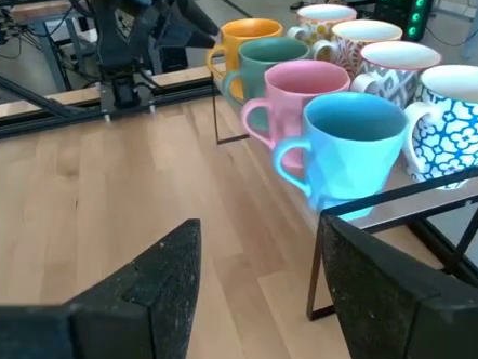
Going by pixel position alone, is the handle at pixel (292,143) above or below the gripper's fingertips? Above.
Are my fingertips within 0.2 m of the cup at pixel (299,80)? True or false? False.
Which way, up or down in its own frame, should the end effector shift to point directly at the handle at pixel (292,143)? Down.
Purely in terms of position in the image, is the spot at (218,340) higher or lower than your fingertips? Lower.
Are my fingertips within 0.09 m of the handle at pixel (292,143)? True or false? False.
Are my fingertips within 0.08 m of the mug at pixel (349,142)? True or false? False.
